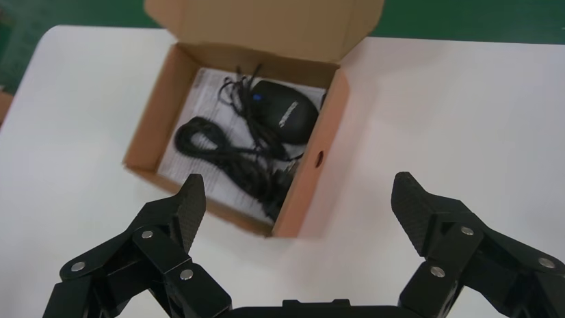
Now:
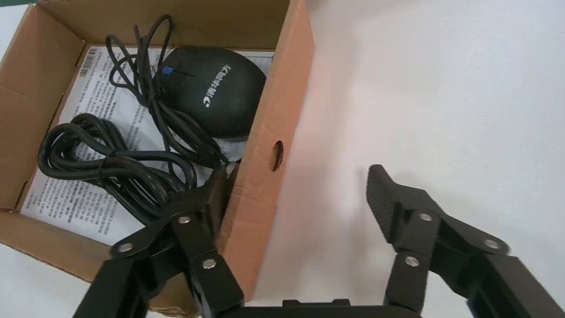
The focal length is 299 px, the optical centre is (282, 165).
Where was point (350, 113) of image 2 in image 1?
[367, 134]
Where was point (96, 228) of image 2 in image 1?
[205, 188]
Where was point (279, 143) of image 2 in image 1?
[321, 152]
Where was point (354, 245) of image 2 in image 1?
[360, 212]
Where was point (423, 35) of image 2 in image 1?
[419, 88]
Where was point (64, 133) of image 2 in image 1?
[189, 128]
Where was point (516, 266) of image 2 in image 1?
on the gripper
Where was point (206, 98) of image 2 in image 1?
[281, 121]
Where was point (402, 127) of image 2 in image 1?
[397, 146]
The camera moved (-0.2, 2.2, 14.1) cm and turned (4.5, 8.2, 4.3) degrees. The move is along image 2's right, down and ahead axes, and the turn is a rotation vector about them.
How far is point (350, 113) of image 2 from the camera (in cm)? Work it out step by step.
Match in image 1: (367, 134)
Lens distortion: small
Without the rotation = (367, 134) rotated by (-4.5, -8.2, -4.3) degrees = (320, 154)
Parallax in y = 154 − 113 = 41 px
Pixels from centre = 154 − 165 = -11 px
Depth = (focal length × move down − pixels from centre × move ahead) ÷ parallax = (299 × 2.2 − (-11) × 14.1) ÷ 41 = (657.8 − (-155.1)) ÷ 41 = 812.9 ÷ 41 = 19.8 cm
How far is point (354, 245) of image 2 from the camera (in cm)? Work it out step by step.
Match in image 1: (360, 212)
Lens distortion: small
Without the rotation = (360, 212) rotated by (-4.5, -8.2, -4.3) degrees = (321, 230)
Parallax in x = 321 − 354 = -33 px
Pixels from centre = 321 − 282 = 39 px
Depth = (focal length × move right − pixels from centre × move ahead) ÷ parallax = (299 × (-0.2) − 39 × 14.1) ÷ (-33) = (-59.8 − 549.9) ÷ (-33) = -609.7 ÷ (-33) = 18.5 cm
